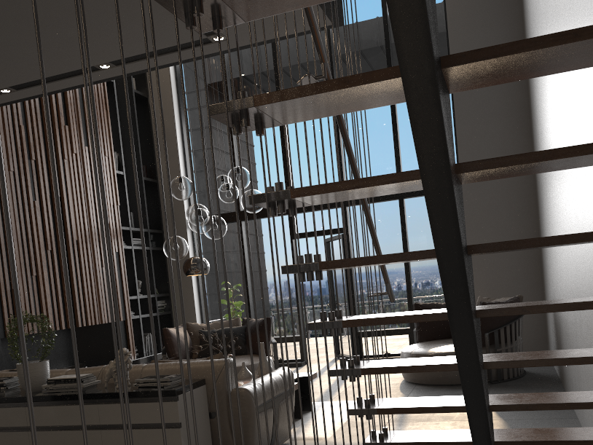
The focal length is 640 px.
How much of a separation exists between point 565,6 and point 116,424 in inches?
146

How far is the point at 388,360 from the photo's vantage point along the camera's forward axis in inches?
109

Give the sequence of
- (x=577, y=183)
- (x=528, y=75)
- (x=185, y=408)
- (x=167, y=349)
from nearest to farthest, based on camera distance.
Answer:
(x=185, y=408), (x=528, y=75), (x=577, y=183), (x=167, y=349)

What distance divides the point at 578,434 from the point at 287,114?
6.82ft

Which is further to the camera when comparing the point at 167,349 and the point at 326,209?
the point at 326,209

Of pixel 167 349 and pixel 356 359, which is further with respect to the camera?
pixel 167 349

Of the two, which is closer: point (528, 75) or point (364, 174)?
point (528, 75)

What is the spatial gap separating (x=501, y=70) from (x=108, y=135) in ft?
26.6

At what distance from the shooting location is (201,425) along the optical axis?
3.97 m

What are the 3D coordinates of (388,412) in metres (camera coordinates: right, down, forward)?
(0.42, 0.85, 2.79)

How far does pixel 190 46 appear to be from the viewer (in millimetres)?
3781

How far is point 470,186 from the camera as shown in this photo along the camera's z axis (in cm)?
903

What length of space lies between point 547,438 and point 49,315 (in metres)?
6.01

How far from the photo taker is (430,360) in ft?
8.69

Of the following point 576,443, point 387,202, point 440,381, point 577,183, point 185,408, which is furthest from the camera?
point 387,202

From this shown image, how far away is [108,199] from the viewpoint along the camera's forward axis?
347 inches

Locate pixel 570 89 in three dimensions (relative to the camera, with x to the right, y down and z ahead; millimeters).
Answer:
(1643, -779, 4026)

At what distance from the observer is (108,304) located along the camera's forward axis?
8445 millimetres

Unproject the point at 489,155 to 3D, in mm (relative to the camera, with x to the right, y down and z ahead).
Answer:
(2630, -888, 8979)

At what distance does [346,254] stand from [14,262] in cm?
221

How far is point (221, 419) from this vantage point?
4089mm

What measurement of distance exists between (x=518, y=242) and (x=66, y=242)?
6.84m

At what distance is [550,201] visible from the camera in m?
6.28
